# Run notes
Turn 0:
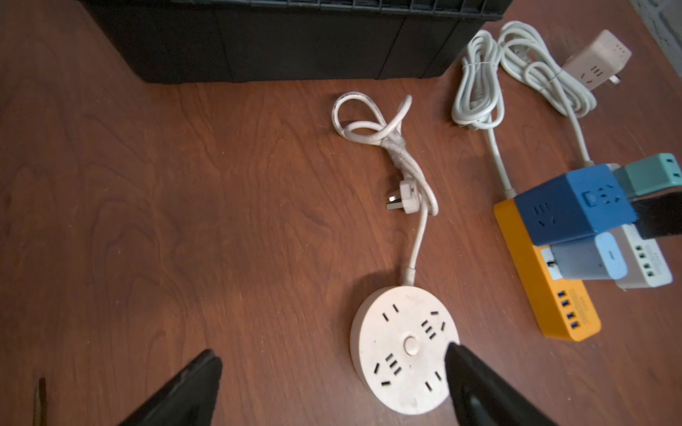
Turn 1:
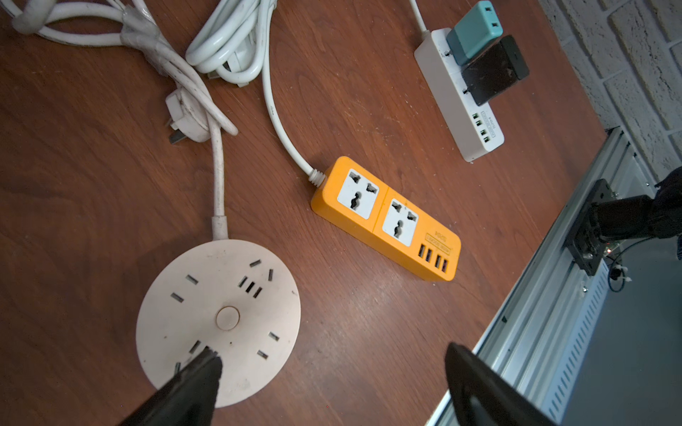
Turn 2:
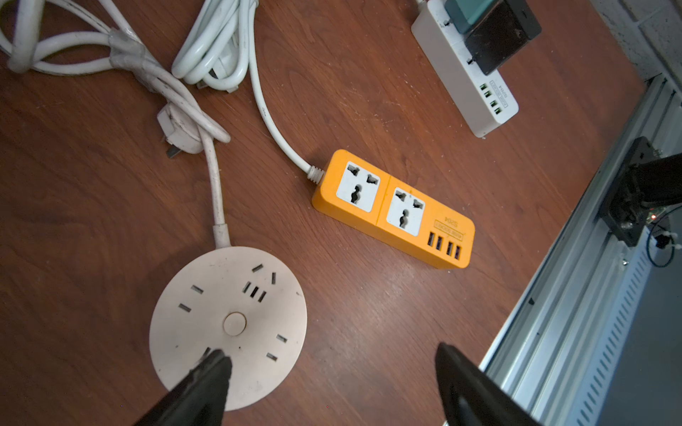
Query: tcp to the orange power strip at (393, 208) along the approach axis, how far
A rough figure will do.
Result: approximately 13cm
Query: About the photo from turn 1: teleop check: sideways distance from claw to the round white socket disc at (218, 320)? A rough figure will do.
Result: 8cm to the left
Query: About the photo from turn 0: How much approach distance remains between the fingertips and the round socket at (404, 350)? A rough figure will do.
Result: approximately 8cm
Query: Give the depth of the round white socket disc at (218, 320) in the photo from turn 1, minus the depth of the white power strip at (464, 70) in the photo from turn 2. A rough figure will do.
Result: -12cm
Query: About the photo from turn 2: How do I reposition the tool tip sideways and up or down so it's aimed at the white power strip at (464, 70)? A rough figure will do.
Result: 15cm to the right, then 11cm up
